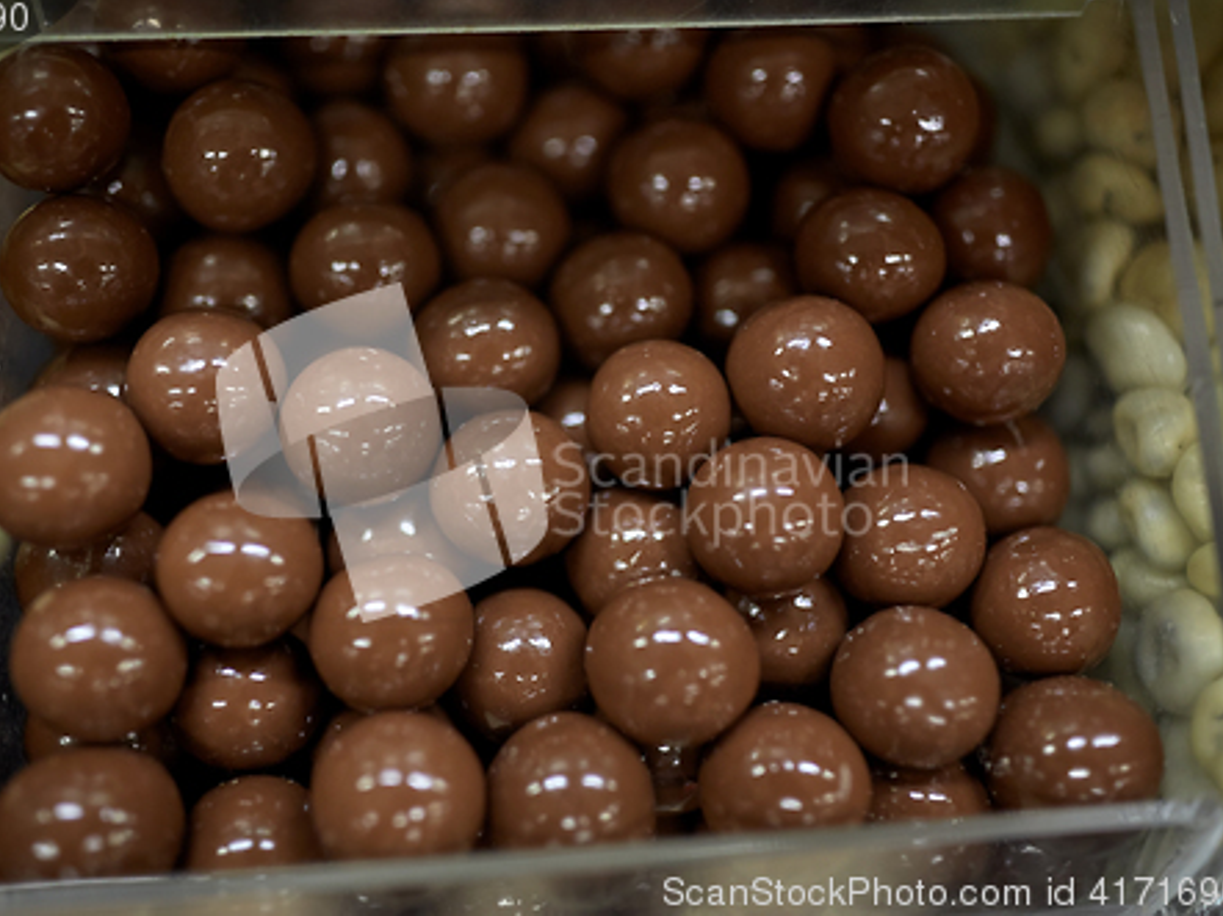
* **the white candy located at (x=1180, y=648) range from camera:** 20 cm.
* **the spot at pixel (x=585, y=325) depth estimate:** 21 cm.
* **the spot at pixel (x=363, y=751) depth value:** 18 cm.
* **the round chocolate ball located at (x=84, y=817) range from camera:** 18 cm.
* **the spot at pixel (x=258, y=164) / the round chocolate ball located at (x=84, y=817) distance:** 8 cm.
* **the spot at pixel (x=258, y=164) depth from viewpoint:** 21 cm.
